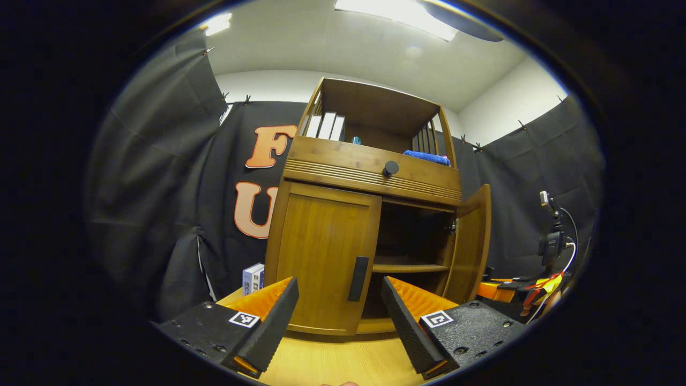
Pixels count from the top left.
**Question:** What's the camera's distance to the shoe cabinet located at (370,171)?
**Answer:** Approximately 45.3 cm.

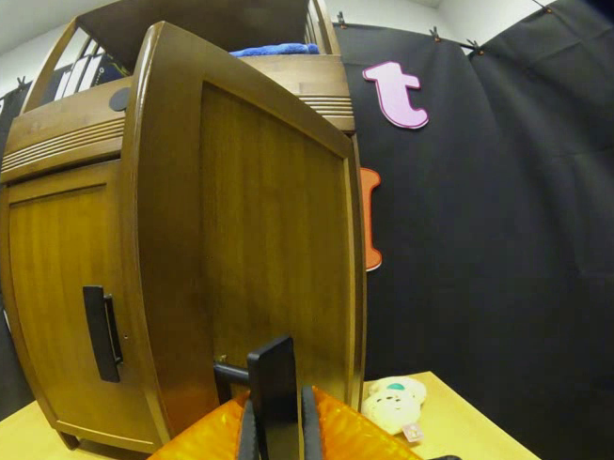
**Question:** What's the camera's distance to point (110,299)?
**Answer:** Approximately 33.2 cm.

